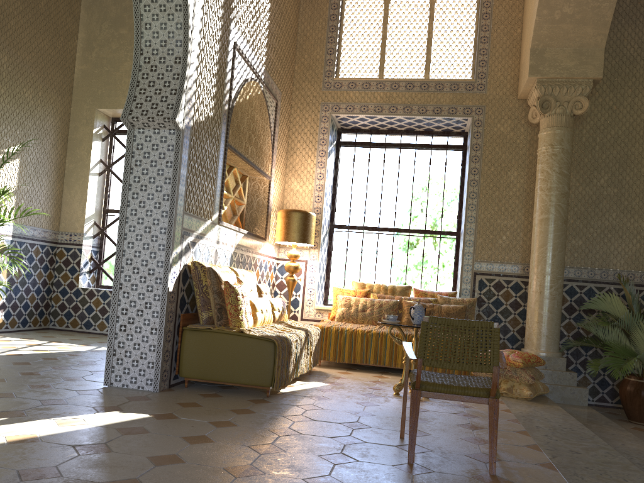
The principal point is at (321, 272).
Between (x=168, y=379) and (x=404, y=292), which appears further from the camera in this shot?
(x=404, y=292)

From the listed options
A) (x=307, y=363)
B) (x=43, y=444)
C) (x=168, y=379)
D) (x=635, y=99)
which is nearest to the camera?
(x=43, y=444)

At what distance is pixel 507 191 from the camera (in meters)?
10.7

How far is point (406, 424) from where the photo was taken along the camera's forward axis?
5.91 metres

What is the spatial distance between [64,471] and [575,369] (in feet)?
30.5

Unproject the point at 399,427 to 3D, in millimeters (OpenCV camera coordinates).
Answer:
(801, 1601, 5739)

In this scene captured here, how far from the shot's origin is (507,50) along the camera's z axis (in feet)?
35.6

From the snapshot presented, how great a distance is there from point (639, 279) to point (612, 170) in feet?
6.83

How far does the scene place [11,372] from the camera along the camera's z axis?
6.99 metres

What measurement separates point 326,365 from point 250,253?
2.47m

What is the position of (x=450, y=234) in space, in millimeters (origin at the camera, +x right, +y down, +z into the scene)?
(2731, -801, 11826)

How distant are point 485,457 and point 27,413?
4159 millimetres

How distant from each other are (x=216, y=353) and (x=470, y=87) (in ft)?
24.7

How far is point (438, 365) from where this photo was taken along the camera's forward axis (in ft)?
14.9

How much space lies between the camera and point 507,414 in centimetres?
694

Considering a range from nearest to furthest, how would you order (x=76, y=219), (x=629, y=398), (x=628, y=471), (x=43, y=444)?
(x=43, y=444)
(x=628, y=471)
(x=629, y=398)
(x=76, y=219)

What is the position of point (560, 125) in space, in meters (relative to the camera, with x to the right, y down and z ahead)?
(4.18, -2.57, 9.74)

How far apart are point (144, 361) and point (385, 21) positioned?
343 inches

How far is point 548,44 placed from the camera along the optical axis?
31.6ft

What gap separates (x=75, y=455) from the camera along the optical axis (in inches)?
159

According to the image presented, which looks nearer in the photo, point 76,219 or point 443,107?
point 443,107

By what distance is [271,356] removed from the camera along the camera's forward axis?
21.9 feet

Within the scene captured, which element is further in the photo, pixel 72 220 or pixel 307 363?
pixel 72 220
